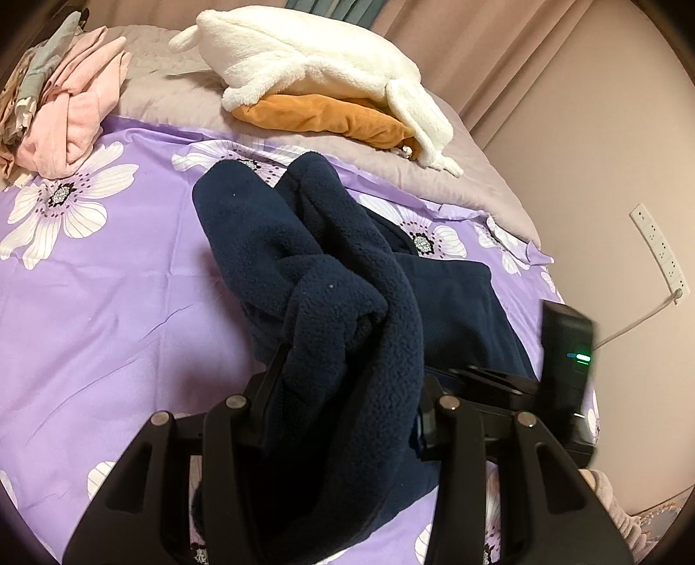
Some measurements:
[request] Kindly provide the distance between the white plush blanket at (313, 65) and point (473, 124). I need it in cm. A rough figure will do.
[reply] I get 127 cm.
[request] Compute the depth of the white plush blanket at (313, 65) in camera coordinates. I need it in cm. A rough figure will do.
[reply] Approximately 30 cm.
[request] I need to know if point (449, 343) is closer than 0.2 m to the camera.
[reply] no
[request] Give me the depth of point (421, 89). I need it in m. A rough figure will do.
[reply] Depth: 0.44 m.
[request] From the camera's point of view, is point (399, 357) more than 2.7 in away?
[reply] yes
